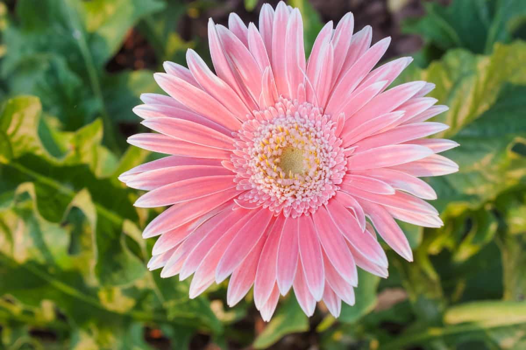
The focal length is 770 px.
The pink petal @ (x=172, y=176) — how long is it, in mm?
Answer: 29 millimetres
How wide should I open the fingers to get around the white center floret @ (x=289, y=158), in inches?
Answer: 1.4 inches
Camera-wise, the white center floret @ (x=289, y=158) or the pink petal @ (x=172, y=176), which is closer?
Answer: The pink petal
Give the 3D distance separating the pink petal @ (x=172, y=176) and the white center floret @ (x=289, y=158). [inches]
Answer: 2.0 inches
